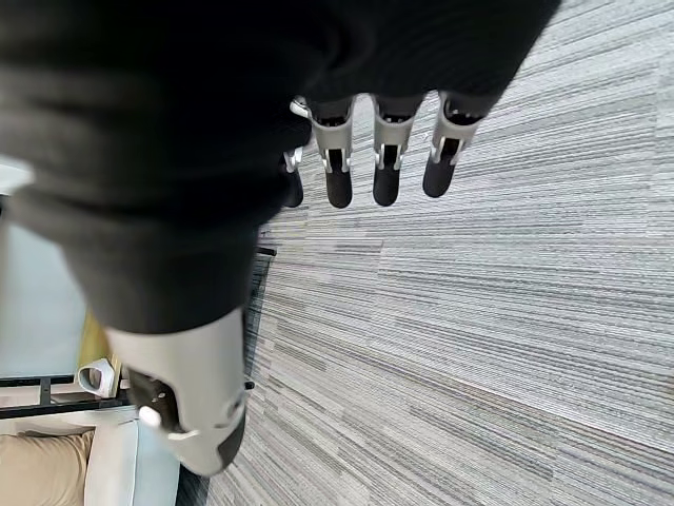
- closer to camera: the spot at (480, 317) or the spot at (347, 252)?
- the spot at (480, 317)
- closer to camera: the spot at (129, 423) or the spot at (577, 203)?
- the spot at (577, 203)
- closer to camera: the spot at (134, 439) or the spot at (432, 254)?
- the spot at (432, 254)
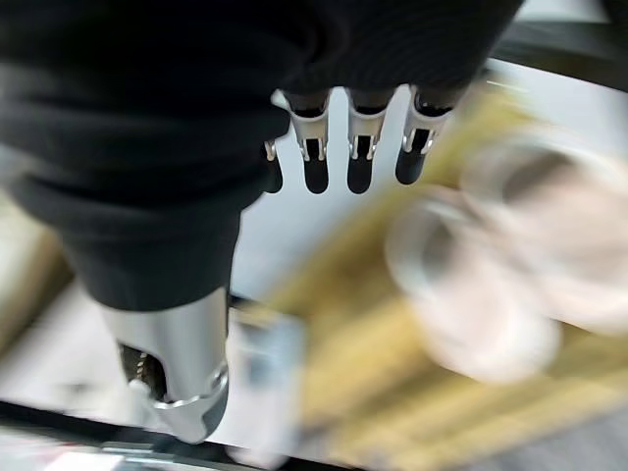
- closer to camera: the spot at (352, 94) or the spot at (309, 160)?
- the spot at (352, 94)
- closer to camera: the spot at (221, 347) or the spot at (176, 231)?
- the spot at (176, 231)
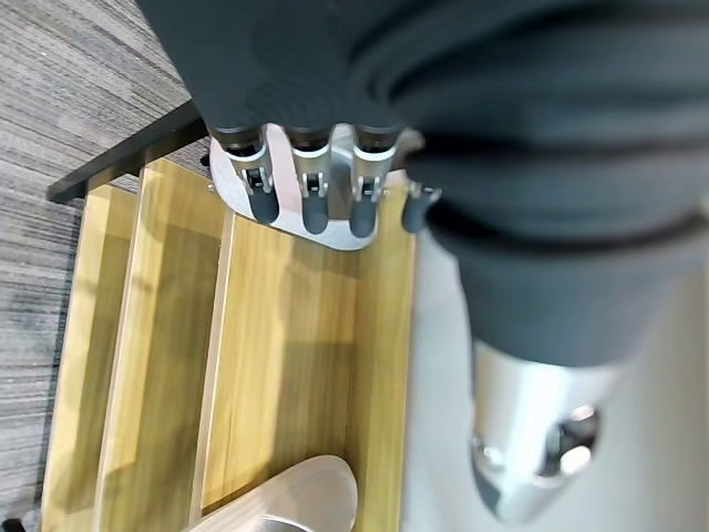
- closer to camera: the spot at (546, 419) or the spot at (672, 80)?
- the spot at (672, 80)
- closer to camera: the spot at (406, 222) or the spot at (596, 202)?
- the spot at (596, 202)
